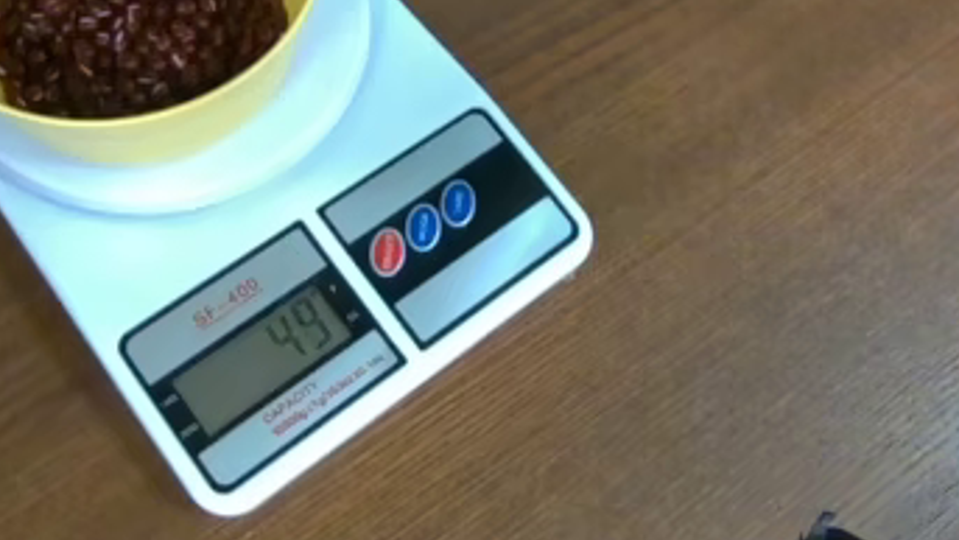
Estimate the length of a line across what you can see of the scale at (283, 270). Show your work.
True span ~ 15.1 cm
Opposite edges: (70, 313), (445, 50)
Span in the image = sqrt((445 - 70)**2 + (313 - 50)**2) = 458 px
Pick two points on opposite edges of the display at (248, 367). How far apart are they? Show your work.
True span ~ 5.2 cm
Opposite edges: (191, 409), (332, 307)
Span in the image = sqrt((332 - 191)**2 + (409 - 307)**2) = 174 px
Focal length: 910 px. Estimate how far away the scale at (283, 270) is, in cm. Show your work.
Distance from the camera = focal length * true span / span in the image = 910 * 15.1 / 458 = 30.0 cm
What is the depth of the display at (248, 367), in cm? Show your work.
Distance from the camera = focal length * true span / span in the image = 910 * 5.2 / 174 = 27.2 cm
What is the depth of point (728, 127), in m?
0.337
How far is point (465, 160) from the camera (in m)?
0.301
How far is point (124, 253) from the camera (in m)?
0.279
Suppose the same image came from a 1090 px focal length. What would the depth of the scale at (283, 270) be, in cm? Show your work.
Distance from the camera = focal length * true span / span in the image = 1090 * 15.1 / 458 = 35.9 cm
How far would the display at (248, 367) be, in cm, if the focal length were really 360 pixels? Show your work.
Distance from the camera = focal length * true span / span in the image = 360 * 5.2 / 174 = 10.8 cm
